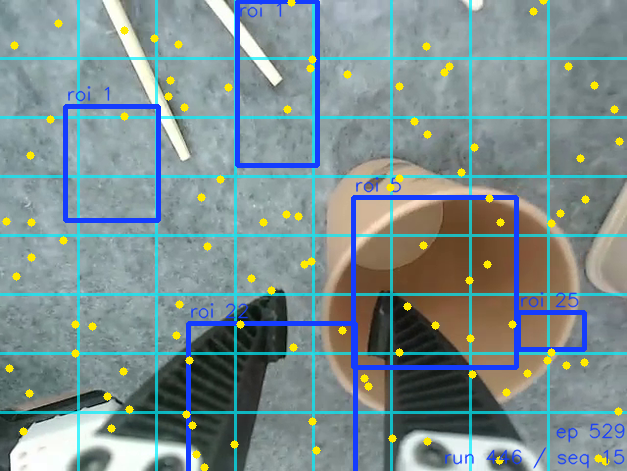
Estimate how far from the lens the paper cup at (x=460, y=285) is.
17.6cm
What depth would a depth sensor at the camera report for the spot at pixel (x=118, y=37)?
17.2cm
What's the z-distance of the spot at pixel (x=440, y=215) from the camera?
20.1cm
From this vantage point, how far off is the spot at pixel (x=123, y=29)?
16.8cm
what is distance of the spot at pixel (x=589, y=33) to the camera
18.3cm
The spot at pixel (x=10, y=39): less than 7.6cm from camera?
Nope
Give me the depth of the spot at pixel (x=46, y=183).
18.9cm
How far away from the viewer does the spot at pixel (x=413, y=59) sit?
18.1cm
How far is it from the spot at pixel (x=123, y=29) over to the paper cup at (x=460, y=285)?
16.3cm
